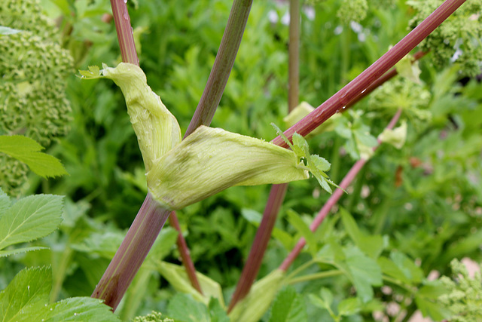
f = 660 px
Q: Order the green stem @ 315,276 and the surface at 221,176 by distance to the camera: which is closest? Format: JSON
A: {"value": "surface at 221,176"}
Q: the depth at the surface at 261,158? (in cm) Format: JSON
A: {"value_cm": 48.0}
Q: In this picture, how far from the camera is the surface at 31,109? (in cm) Format: JSON
A: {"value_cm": 61.6}
Q: Depth reading at the surface at 129,47? (in cm) Format: JSON
A: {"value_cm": 50.6}
Q: How far does the surface at 221,176 sit from the green stem @ 315,276? (in cm) Format: JSON
A: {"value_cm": 28.0}
